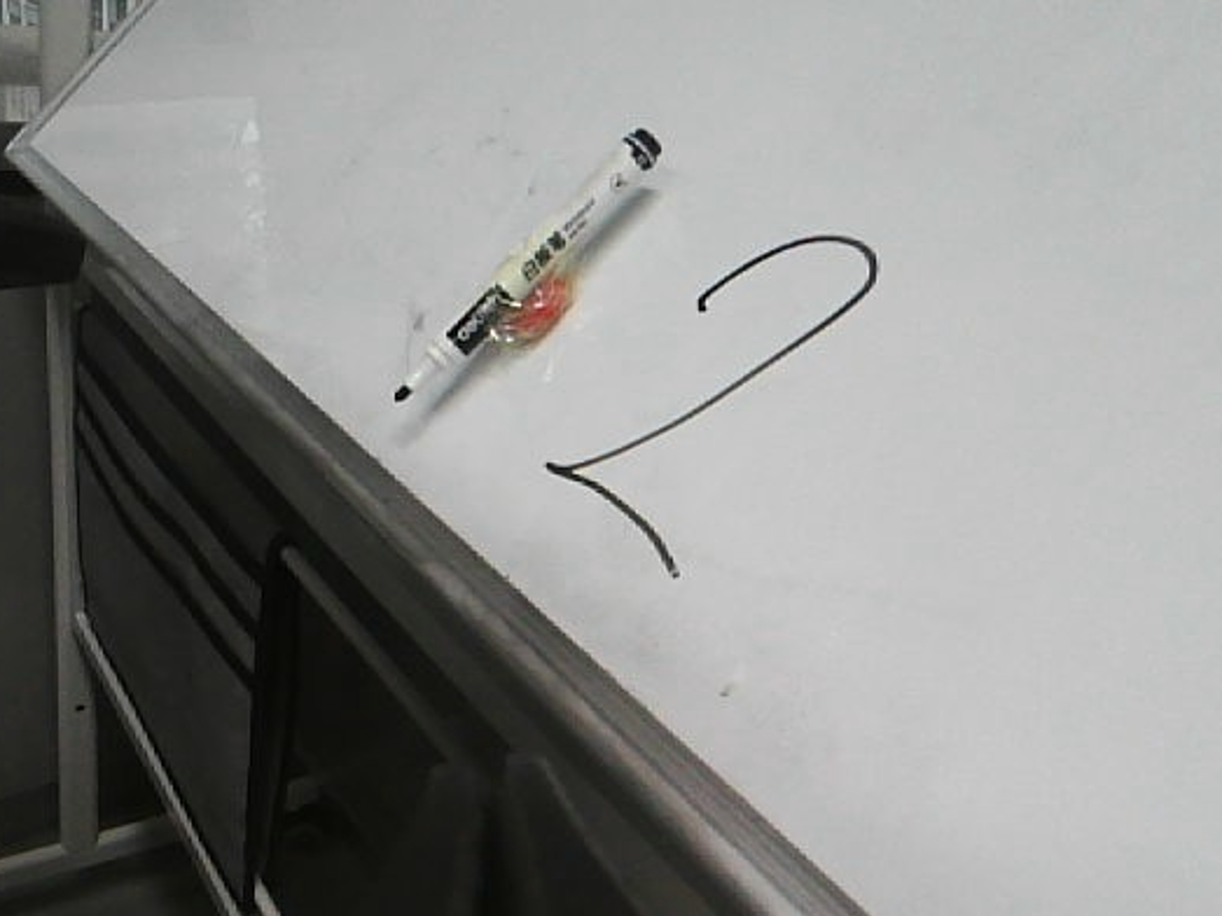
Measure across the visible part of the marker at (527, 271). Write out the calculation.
Real size ≈ 13.7 cm
Edges: (400, 401), (655, 141)
Size in pixels = √((655 − 400)² + (401 − 141)²) = 364 px
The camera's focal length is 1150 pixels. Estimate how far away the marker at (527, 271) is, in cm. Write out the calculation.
Depth = focal length × real size / size in pixels = 1150 × 13.7 / 364 = 43.3 cm
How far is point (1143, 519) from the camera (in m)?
0.289
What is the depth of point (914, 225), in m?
0.373
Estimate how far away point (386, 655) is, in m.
0.523
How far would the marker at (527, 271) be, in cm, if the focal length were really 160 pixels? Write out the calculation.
Depth = focal length × real size / size in pixels = 160 × 13.7 / 364 = 6.0 cm
